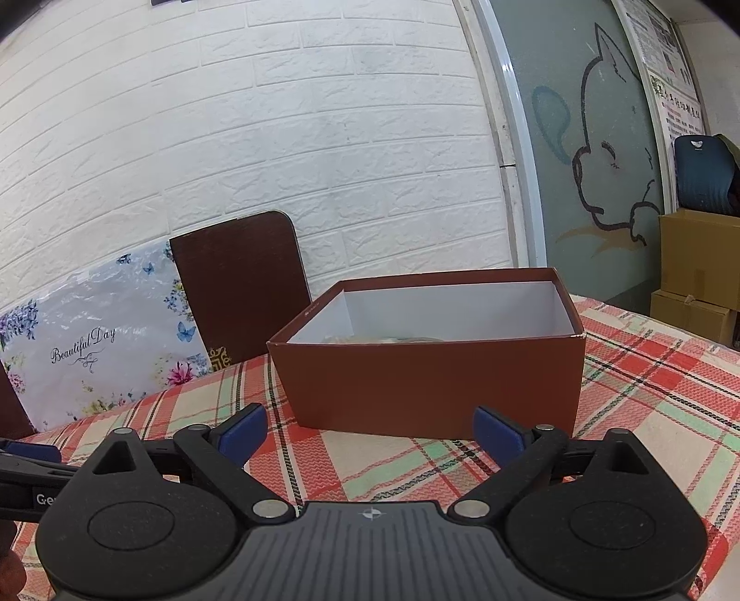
1. Is the spot at [510, 351] more in the foreground than the spot at [442, 458]? (Y/N)
Y
2. Estimate depth: the spot at [500, 299]. No need to be exact.
Around 39 cm.
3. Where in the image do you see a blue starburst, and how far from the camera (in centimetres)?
I don't see the blue starburst anywhere in the frame.
4. how far away is the box at [429, 383] from the camera in this shot
No need to be exact.
It's roughly 27 cm from the lens.
